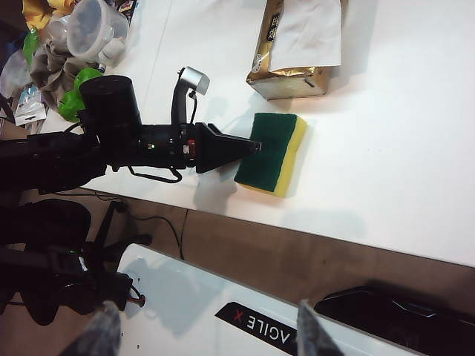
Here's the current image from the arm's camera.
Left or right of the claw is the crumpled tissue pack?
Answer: right
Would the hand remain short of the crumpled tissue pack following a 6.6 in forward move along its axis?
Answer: yes
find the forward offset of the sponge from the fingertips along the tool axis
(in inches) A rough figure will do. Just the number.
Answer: 13
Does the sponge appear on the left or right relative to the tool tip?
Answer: right
